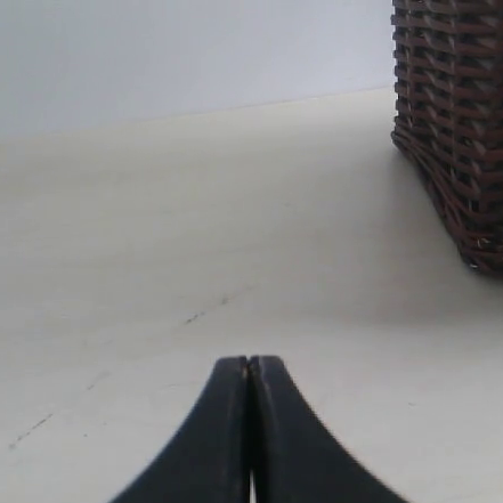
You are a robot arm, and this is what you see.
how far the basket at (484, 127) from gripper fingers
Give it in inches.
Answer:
Roughly 11.5 in.
